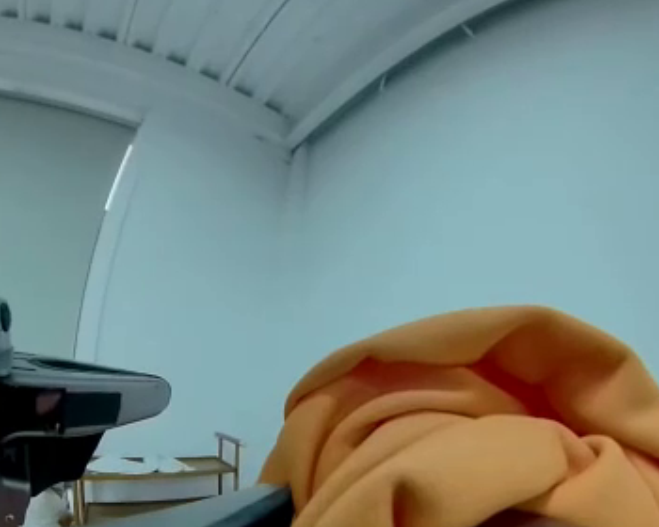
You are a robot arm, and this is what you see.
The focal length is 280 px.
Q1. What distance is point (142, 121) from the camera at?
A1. 158.4 centimeters

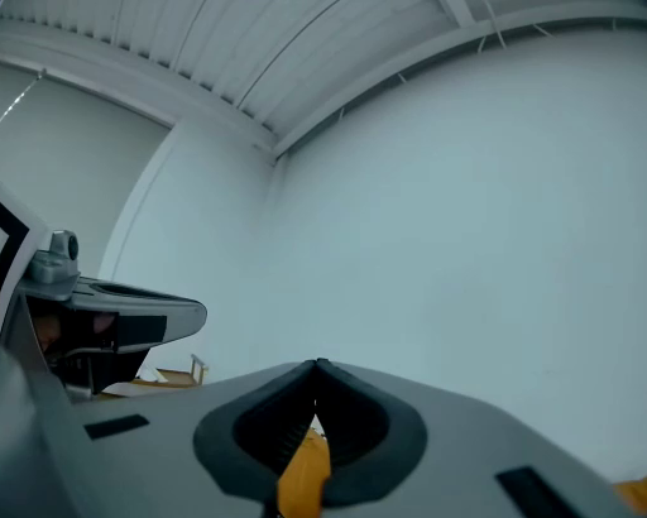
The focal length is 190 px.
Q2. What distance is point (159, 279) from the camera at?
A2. 101.8 centimeters

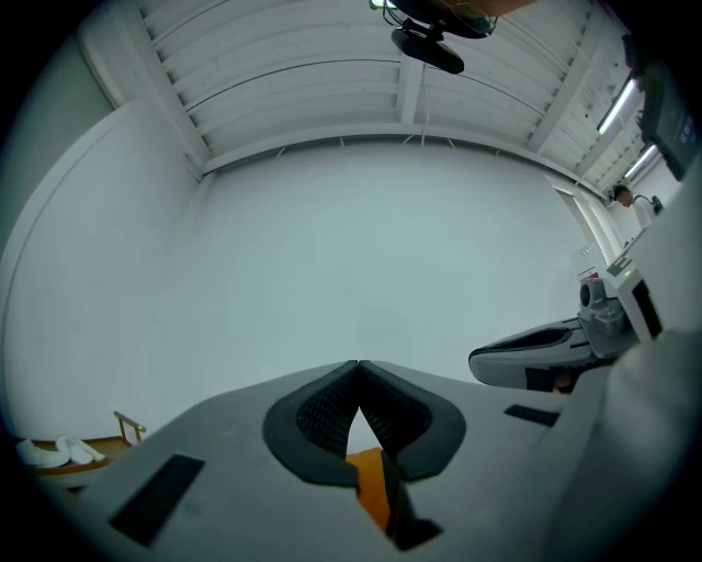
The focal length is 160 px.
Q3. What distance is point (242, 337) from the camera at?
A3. 68.5 centimeters

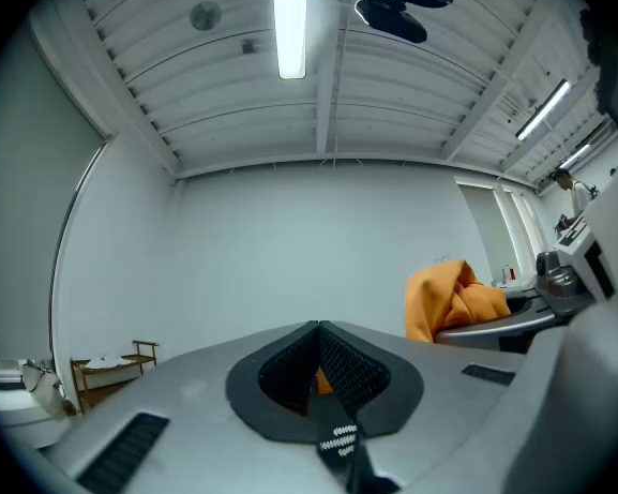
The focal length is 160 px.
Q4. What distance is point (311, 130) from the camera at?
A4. 156.9 centimeters

